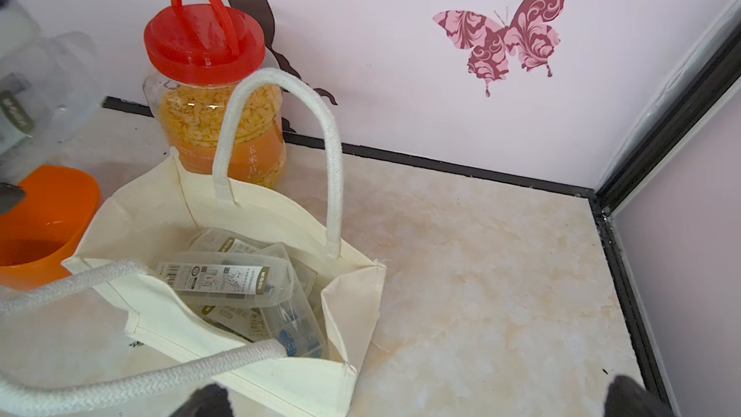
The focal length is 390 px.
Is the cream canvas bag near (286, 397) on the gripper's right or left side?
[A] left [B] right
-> [A] left
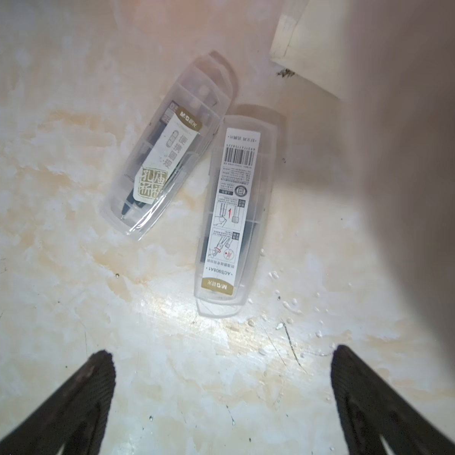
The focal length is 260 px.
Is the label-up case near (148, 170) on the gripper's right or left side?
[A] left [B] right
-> [A] left
